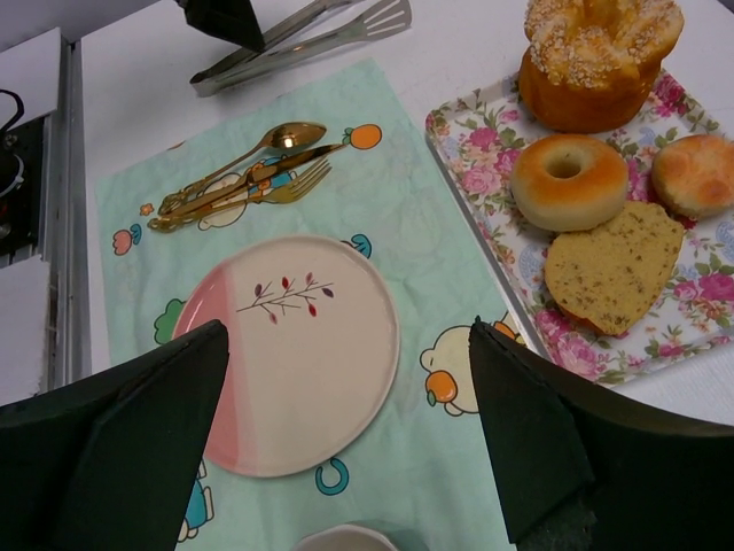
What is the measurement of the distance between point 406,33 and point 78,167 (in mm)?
432

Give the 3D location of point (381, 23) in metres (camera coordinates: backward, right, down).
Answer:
(-0.530, 0.016, -0.308)

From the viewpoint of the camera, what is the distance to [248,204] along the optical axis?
46.1 centimetres

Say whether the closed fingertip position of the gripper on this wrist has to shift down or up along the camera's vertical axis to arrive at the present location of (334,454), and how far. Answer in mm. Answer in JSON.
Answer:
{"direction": "down", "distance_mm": 111}

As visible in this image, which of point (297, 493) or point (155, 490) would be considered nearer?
point (155, 490)

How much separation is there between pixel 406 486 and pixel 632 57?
14.11 inches

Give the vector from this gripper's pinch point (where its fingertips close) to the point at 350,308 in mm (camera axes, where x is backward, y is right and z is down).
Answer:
(-236, -8, 6)

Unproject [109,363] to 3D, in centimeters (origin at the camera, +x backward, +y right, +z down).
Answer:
(-42.6, -24.7, 7.7)

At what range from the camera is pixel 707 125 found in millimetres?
370

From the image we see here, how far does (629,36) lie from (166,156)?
473 millimetres

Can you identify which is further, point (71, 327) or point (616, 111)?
point (71, 327)

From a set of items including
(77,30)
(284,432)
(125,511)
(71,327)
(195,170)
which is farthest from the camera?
(77,30)

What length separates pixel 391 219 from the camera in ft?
1.364

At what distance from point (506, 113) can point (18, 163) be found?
1.884 ft

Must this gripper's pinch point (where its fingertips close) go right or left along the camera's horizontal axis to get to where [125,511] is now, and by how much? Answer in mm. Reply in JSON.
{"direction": "left", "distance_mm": 41}

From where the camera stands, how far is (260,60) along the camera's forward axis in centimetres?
54.6

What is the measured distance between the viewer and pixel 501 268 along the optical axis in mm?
360

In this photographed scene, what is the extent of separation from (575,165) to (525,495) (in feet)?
1.012

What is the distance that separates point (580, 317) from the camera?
1.046 feet

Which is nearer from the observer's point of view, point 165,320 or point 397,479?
point 397,479

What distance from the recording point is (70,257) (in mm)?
495

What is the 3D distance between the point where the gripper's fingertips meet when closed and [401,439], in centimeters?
21.6

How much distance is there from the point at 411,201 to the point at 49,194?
0.446 m

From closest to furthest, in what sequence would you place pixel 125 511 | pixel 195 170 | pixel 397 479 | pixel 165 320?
1. pixel 125 511
2. pixel 397 479
3. pixel 165 320
4. pixel 195 170

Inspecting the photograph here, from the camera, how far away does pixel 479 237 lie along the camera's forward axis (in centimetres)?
39.1

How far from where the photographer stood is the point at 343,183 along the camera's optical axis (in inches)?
17.56

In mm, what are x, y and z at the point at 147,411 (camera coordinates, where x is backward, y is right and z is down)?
(-94, -46, 27)
